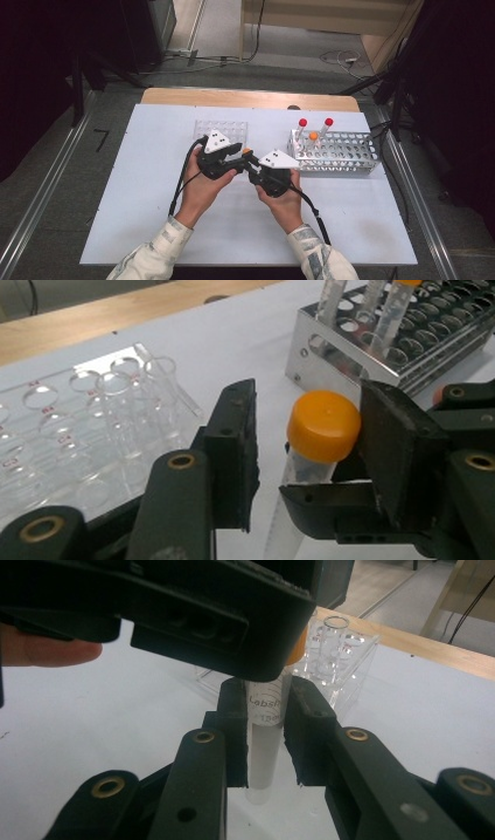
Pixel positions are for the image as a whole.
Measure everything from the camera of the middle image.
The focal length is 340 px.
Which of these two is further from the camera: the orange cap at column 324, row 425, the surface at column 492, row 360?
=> surface at column 492, row 360
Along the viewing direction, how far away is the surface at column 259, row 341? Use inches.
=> 14.3
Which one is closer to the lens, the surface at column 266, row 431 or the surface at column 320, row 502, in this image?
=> surface at column 320, row 502
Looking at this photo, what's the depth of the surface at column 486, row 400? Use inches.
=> 4.5
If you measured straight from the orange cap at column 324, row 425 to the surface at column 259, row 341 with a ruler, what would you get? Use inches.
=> 10.9
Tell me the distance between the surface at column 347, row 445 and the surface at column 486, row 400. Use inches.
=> 2.5
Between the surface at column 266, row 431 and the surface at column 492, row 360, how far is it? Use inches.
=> 12.0
